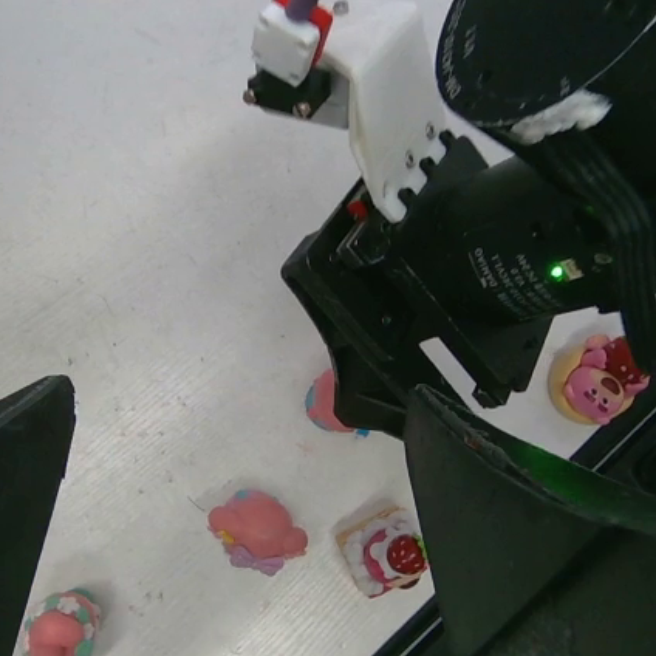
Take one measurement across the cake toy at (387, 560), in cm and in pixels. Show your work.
Physical size: about 4.3 cm
Edges: (368, 519), (400, 586)
Apparent size = sqrt((400 - 368)^2 + (586 - 519)^2) = 74 px
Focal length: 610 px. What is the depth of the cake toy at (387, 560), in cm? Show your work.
Distance from the camera = focal length * physical size / apparent size = 610 * 4.3 / 74 = 35.4 cm
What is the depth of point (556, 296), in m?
0.187
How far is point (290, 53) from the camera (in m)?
0.190
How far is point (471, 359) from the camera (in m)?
0.213
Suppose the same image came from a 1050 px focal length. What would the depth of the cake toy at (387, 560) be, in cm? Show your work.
Distance from the camera = focal length * physical size / apparent size = 1050 * 4.3 / 74 = 61.0 cm
